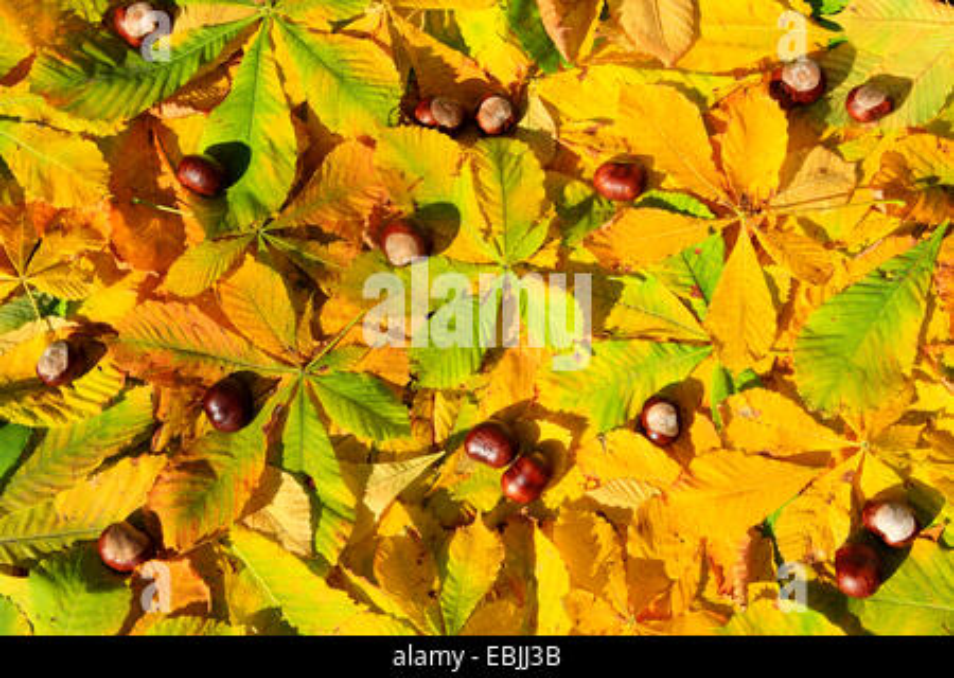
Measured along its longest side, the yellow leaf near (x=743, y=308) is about 7.8 cm.
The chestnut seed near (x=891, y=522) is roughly 3.2 cm across.
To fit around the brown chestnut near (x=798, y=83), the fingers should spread 3.1 cm.
